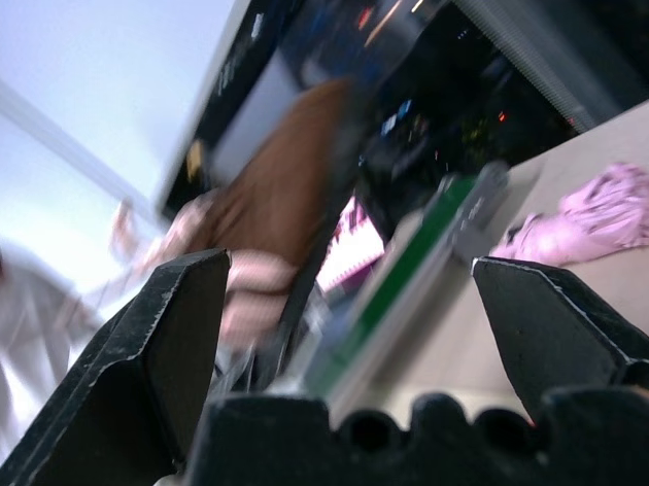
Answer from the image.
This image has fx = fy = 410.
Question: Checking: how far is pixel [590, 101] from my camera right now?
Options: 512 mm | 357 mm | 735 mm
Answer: 735 mm

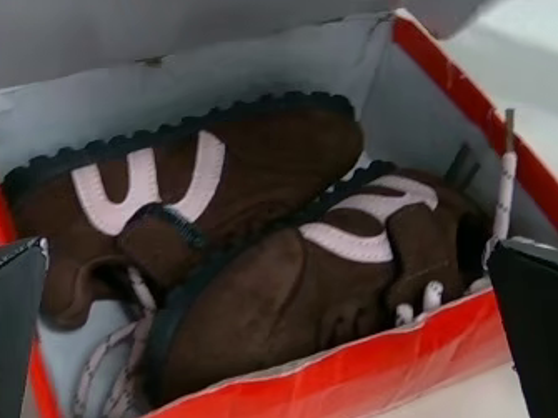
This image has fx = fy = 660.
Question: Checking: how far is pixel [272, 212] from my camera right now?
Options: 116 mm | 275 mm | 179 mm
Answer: 275 mm

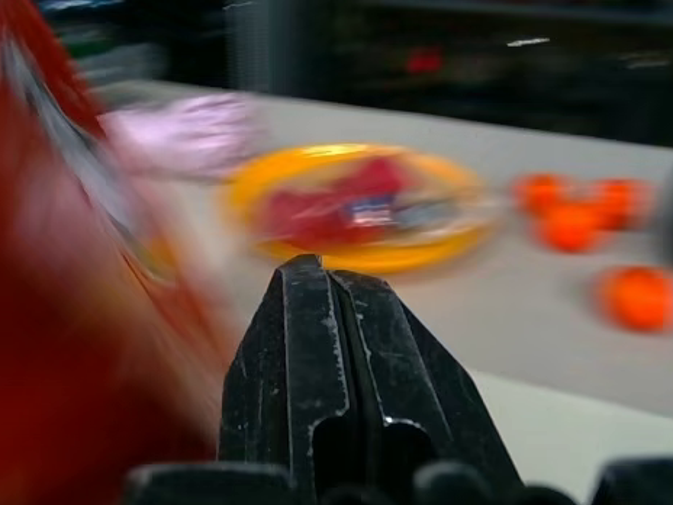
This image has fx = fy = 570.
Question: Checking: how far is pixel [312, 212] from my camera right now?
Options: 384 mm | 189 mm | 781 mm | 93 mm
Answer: 384 mm

